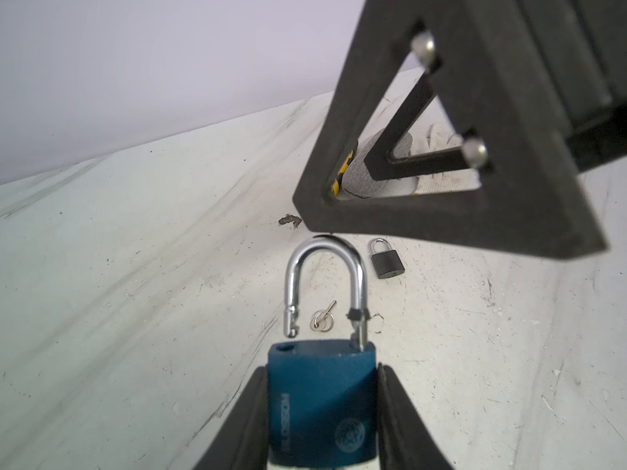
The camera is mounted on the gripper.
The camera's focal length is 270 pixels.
the matte blue padlock at column 322, row 404 or the surface at column 218, row 199 in front - the matte blue padlock at column 322, row 404
Euclidean the matte blue padlock at column 322, row 404–the surface at column 221, row 368 - 21.8 cm
depth at the surface at column 50, row 140 - 45.5 cm
more distant: the surface at column 221, row 368 or the surface at column 261, row 141 - the surface at column 261, row 141
true distance the surface at column 330, row 358 to the surface at column 261, row 141 - 44.6 cm
